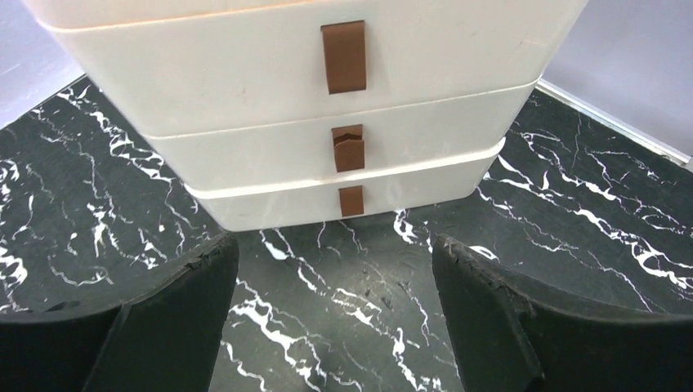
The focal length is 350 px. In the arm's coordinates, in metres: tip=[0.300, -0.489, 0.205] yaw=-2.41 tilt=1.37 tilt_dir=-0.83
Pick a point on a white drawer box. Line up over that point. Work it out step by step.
White drawer box: at (441, 180)
Going straight down, the gripper lands at: (342, 318)
Gap right in the picture: about 0.088 m
Gap up in the picture: about 0.107 m
Picture right, in the arm's axes = (cos(yaw), sin(yaw)) = (cos(-2.41), sin(-2.41)) = (-0.744, -0.668)
Picture up, in the arm's axes = (-sin(yaw), cos(yaw)) = (0.668, -0.744)
Move = gap right * picture right + gap up * picture up = 0.088 * (-0.744, -0.668) + 0.107 * (0.668, -0.744) = (0.006, -0.138) m
New position = tip + move = (0.300, -0.489) + (0.006, -0.138) = (0.306, -0.627) m
Distance to move = sqrt(0.006^2 + (-0.138)^2) = 0.138 m
Lined up already (within 0.02 m)? 0.138 >= 0.02, so no
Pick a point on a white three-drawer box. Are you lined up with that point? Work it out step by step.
White three-drawer box: at (324, 109)
Going straight down, the gripper lands at: (342, 318)
Gap right in the picture: about -0.009 m
Gap up in the picture: about 0.092 m
Picture right, in the arm's axes = (cos(yaw), sin(yaw)) = (cos(-2.41), sin(-2.41)) = (-0.744, -0.668)
Picture up, in the arm's axes = (-sin(yaw), cos(yaw)) = (0.668, -0.744)
Move = gap right * picture right + gap up * picture up = -0.009 * (-0.744, -0.668) + 0.092 * (0.668, -0.744) = (0.068, -0.062) m
New position = tip + move = (0.300, -0.489) + (0.068, -0.062) = (0.368, -0.551) m
Distance to move = sqrt(0.068^2 + (-0.062)^2) = 0.092 m
Lined up (within 0.02 m)? 0.092 >= 0.02, so no
